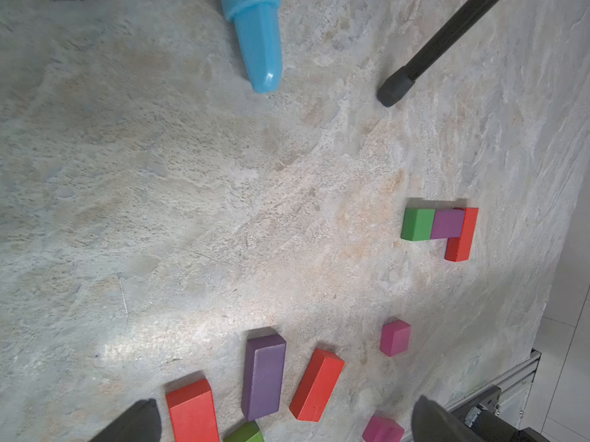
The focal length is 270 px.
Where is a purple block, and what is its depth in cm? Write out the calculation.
Position in the image: (266, 349)
Edge pixels: (259, 417), (267, 336)
Size in the image = sqrt((267 - 259)^2 + (417 - 336)^2) = 81 px
Physical size: about 6.2 cm
Depth = focal length * physical size / size in the image = 270 * 6.2 / 81 = 20.7 cm
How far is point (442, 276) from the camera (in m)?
0.34
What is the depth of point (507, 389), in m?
0.56
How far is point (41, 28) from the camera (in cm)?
12.0
